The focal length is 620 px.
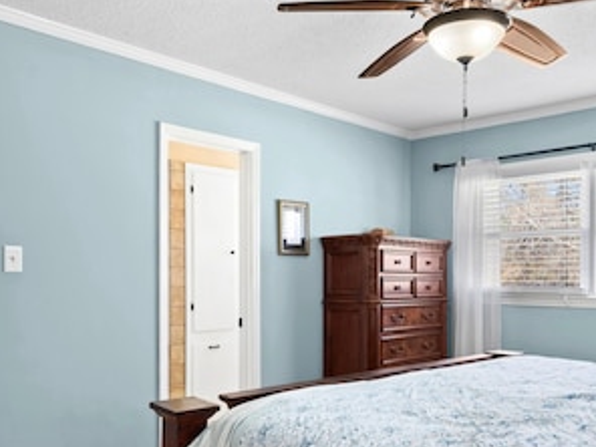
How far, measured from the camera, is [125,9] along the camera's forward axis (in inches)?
122

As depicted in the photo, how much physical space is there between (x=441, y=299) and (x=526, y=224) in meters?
0.86

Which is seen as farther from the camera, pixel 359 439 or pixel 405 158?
pixel 405 158

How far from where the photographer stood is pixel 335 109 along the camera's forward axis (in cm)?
482

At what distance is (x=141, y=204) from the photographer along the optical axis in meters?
3.58

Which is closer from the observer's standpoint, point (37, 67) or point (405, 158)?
point (37, 67)

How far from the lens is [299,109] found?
15.1 feet

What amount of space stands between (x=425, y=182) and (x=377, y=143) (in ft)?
1.89

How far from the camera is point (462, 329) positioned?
486cm

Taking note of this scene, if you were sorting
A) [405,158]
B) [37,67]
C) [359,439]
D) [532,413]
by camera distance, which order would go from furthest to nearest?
1. [405,158]
2. [37,67]
3. [532,413]
4. [359,439]

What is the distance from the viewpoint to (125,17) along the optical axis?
3.20 meters

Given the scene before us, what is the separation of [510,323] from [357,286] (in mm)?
1298

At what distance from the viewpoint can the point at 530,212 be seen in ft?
15.5

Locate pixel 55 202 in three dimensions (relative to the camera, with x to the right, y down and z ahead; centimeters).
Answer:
(-124, -10, 324)

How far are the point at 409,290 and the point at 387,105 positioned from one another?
139cm

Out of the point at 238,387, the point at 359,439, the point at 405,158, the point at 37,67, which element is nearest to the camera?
the point at 359,439

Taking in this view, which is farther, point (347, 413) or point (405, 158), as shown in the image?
point (405, 158)

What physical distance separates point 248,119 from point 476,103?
5.52 ft

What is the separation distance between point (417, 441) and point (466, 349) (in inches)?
142

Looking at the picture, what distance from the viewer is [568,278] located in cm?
446

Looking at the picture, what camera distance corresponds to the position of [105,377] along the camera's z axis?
10.9 ft

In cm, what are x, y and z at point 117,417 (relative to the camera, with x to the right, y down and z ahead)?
(-99, 108, 336)

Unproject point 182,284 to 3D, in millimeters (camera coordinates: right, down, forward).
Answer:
(-881, 485, 4759)
